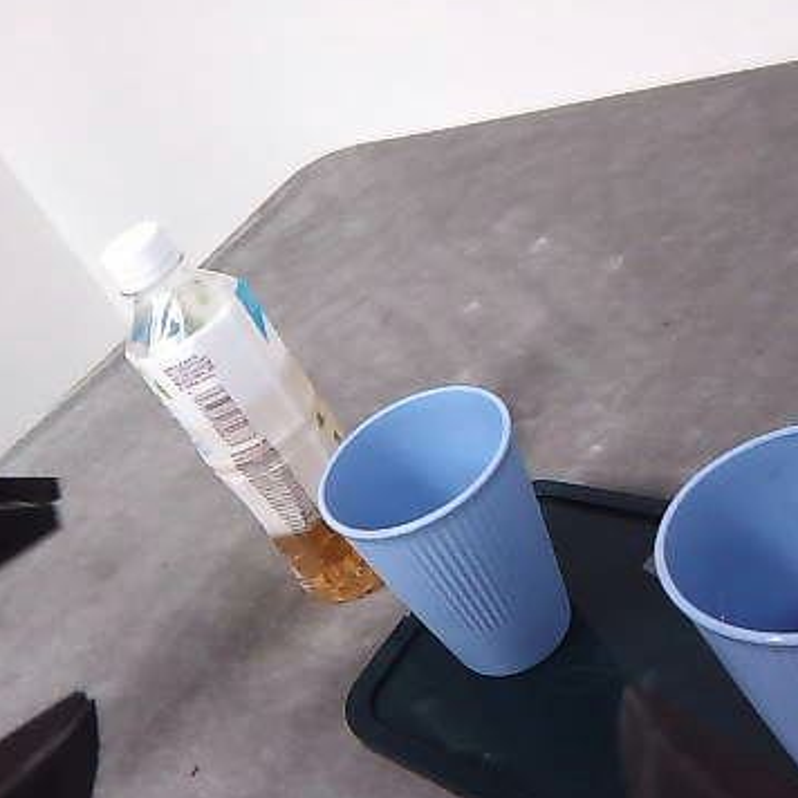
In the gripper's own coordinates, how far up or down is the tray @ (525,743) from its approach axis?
Down 6.4 in.
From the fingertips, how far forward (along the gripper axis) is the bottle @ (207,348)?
Approx. 11.5 in.
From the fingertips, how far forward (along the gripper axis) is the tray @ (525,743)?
Approx. 8.7 in.
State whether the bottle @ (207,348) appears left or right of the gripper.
Left.
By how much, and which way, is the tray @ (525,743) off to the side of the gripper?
Right 2.5 in.
